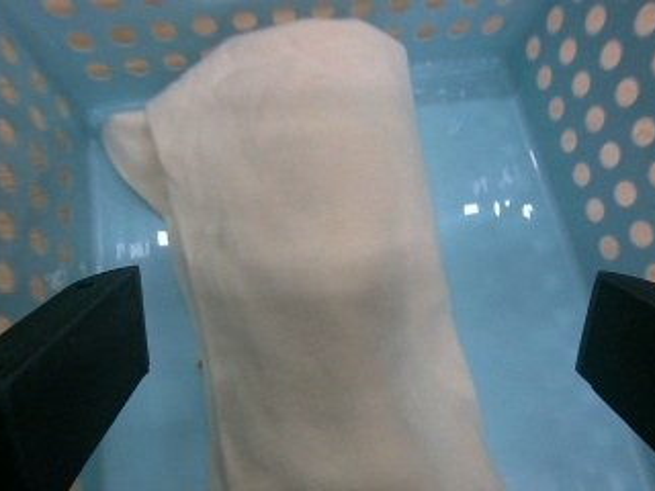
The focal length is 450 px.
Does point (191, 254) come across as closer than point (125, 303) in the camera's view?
No

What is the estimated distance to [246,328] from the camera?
0.132m

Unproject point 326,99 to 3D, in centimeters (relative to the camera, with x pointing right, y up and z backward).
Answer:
(0.0, 4.8, -14.7)

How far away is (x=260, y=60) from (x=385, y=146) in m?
0.052

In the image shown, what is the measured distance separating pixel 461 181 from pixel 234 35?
11.0cm

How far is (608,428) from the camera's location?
0.548 ft

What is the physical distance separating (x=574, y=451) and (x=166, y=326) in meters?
0.160

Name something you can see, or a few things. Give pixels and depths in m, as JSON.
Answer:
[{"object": "cream cloth", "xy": [314, 236], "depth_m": 0.133}, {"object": "light blue perforated basket", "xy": [600, 123], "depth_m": 0.162}]

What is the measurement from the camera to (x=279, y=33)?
154 millimetres

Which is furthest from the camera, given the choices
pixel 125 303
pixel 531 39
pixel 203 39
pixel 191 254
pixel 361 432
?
pixel 531 39

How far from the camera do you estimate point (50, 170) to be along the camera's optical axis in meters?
0.153

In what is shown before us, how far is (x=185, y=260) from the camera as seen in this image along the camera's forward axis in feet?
0.515

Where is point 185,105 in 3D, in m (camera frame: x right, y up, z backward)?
(-0.050, 0.050, -0.156)

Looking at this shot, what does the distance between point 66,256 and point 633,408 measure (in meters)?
0.167

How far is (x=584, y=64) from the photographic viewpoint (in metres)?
0.166

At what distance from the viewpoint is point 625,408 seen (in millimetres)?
81

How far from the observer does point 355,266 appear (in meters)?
0.132

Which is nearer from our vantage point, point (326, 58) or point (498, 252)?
point (326, 58)
